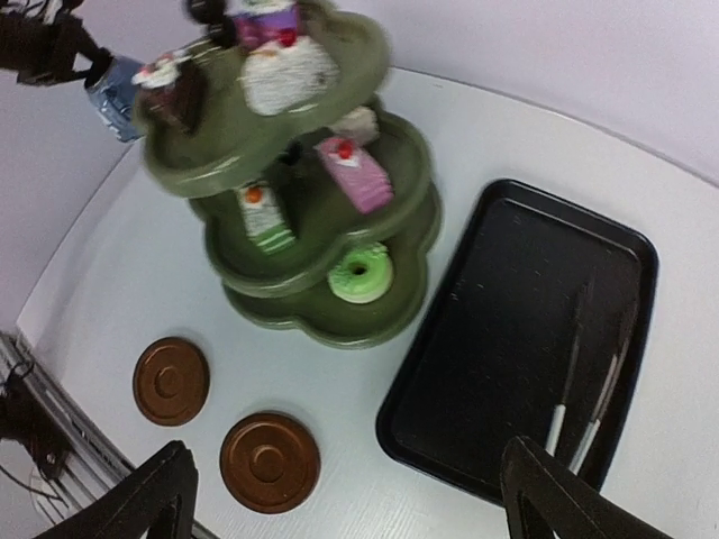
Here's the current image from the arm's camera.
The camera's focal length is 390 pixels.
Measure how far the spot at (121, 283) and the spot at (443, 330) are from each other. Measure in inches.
About 17.4 inches.
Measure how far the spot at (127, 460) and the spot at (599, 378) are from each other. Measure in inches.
About 22.0 inches.
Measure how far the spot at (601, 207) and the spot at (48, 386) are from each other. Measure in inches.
About 32.4 inches.
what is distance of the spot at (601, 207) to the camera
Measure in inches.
About 16.8 inches.
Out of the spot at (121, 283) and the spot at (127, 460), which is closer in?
The spot at (127, 460).
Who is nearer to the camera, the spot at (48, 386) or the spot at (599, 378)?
The spot at (599, 378).
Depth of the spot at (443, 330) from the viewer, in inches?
About 15.7 inches.
